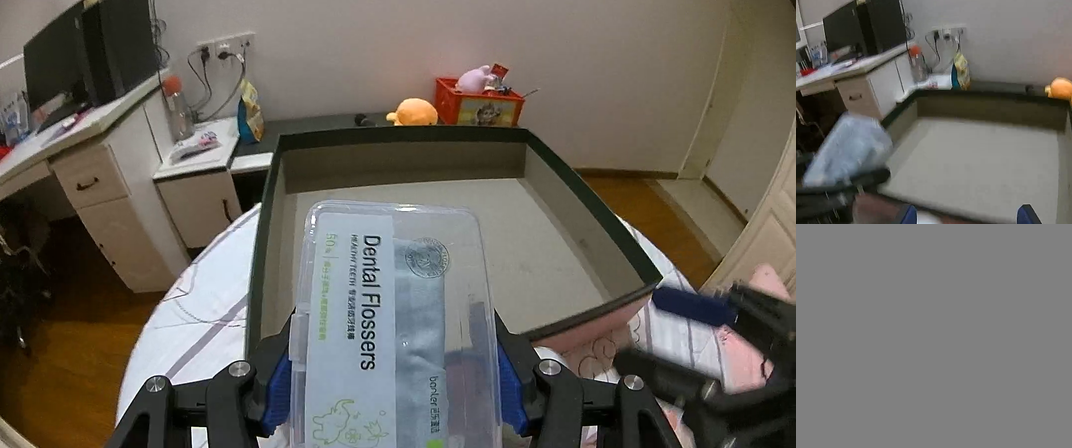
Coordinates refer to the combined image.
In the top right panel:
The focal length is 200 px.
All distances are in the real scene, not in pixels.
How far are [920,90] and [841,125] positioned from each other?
22.4 cm

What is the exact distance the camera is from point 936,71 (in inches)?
55.75

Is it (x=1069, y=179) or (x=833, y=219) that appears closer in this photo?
(x=833, y=219)

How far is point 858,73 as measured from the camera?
1019 millimetres

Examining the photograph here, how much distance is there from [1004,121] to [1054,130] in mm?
85

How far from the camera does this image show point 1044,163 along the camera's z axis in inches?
8.81

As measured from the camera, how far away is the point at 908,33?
4.426ft

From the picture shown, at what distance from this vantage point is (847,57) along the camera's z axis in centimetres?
148.2

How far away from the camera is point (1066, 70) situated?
3.308 feet

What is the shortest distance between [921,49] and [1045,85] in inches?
33.72

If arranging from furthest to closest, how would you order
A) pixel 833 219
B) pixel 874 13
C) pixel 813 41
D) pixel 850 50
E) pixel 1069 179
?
1. pixel 813 41
2. pixel 850 50
3. pixel 874 13
4. pixel 1069 179
5. pixel 833 219

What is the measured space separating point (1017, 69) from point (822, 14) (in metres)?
1.847

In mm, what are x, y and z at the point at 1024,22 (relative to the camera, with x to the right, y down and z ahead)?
(484, -544, 1003)

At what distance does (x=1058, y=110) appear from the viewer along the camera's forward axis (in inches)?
10.58

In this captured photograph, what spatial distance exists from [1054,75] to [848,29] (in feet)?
4.775

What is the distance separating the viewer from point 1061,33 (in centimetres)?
92.1

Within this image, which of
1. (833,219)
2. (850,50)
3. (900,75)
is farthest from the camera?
(850,50)

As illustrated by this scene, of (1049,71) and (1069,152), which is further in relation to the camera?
(1049,71)

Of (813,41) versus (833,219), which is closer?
(833,219)

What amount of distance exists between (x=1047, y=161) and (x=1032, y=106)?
99 mm

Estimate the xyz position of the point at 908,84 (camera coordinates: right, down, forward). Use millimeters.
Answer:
(-171, -189, 1324)

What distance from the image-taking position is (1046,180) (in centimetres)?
20.0

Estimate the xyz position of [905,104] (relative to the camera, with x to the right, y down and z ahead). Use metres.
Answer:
(-0.051, -0.013, 0.357)
